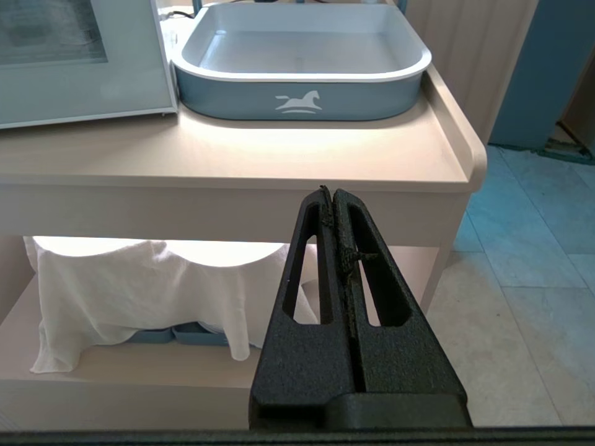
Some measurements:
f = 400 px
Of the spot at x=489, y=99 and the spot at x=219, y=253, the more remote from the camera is the spot at x=489, y=99.
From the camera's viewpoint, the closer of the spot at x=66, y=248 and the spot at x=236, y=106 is the spot at x=236, y=106.
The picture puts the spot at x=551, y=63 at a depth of 179 cm.
